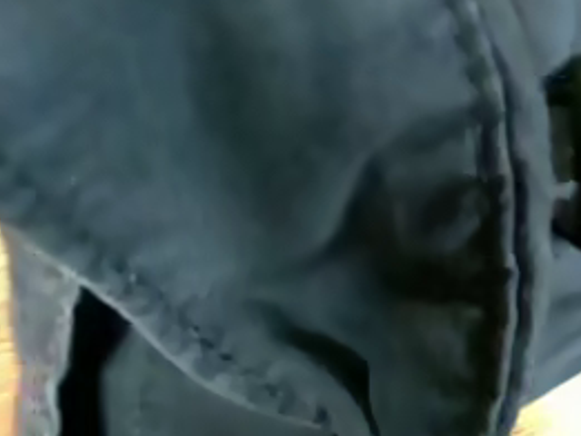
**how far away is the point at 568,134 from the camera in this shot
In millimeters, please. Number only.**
217

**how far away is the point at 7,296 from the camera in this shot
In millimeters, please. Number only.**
264

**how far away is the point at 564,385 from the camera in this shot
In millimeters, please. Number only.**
326

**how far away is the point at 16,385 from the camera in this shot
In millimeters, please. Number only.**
267

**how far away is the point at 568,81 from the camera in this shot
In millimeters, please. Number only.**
218

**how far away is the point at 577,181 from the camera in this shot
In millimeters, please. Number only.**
217

